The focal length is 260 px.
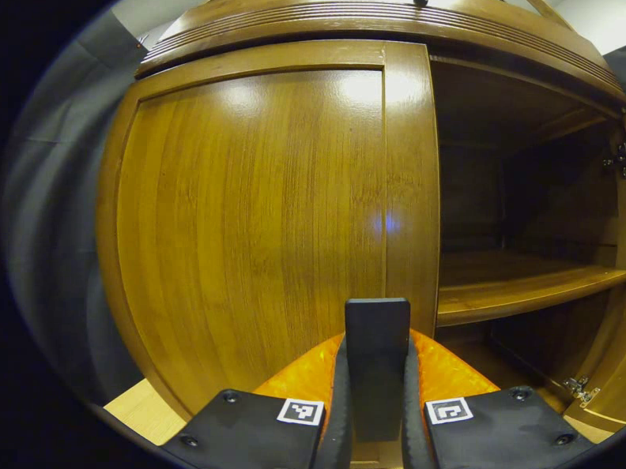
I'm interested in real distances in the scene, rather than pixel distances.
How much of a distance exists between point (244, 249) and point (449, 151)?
46.1 cm

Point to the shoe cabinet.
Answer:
(375,9)

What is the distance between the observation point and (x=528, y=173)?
1.056 ft

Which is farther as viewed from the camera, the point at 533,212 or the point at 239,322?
the point at 533,212

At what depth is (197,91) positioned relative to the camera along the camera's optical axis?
0.14m

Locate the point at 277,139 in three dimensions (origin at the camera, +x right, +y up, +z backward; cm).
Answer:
(-2.4, 6.3, -13.9)

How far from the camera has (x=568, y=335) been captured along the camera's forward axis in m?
0.19

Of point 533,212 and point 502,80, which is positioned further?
point 533,212

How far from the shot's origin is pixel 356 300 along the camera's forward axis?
0.11 metres

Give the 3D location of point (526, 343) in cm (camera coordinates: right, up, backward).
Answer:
(35.2, -23.2, -28.2)

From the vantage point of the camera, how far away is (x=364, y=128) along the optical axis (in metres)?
0.13

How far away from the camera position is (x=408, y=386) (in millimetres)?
75

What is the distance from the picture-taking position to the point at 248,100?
0.466 feet

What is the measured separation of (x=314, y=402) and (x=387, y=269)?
88 mm

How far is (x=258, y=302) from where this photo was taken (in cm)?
14.5

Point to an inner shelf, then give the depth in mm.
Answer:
(525, 287), 157 mm

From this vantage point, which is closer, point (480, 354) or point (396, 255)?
point (396, 255)

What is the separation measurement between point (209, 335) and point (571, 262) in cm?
42.2

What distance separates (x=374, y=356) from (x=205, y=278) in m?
0.11
